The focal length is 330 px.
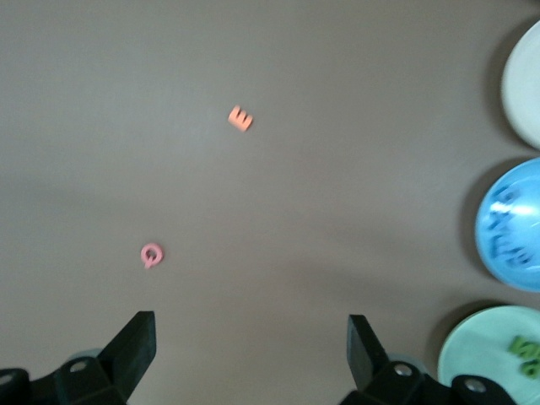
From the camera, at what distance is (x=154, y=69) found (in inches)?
19.01

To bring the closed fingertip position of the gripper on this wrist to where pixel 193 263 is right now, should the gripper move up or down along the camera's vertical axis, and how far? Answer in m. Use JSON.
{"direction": "down", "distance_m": 0.028}

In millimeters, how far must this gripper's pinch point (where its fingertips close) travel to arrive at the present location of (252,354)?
407

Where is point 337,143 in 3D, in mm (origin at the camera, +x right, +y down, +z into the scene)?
(96, -93, 488)

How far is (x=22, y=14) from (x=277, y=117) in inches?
15.87

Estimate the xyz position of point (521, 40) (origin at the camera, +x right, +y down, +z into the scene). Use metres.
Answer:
(0.344, -0.229, 0.450)

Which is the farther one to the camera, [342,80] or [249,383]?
[249,383]

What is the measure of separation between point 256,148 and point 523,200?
1.343 feet

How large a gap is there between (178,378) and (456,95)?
0.621 metres

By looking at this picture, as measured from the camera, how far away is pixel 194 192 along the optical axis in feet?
1.647

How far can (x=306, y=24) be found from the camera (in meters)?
0.471

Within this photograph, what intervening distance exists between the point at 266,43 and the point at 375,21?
0.160 metres

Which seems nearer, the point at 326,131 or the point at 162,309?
the point at 326,131

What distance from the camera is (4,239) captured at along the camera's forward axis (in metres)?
0.518

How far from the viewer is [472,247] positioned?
0.500 metres

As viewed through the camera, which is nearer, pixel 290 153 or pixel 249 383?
pixel 290 153

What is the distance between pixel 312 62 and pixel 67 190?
1.390 ft

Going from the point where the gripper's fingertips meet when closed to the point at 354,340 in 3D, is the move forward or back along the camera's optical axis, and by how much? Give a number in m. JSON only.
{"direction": "back", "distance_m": 0.028}

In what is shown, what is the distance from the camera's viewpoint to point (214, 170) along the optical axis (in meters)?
0.497

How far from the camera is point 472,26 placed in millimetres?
466

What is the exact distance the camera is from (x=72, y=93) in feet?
1.607

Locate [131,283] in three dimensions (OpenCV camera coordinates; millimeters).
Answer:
(-226, 124, 521)

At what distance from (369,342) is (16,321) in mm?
629

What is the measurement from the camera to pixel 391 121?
483 millimetres

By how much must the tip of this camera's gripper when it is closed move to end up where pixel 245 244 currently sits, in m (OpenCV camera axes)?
(-0.031, -0.003, 0.344)
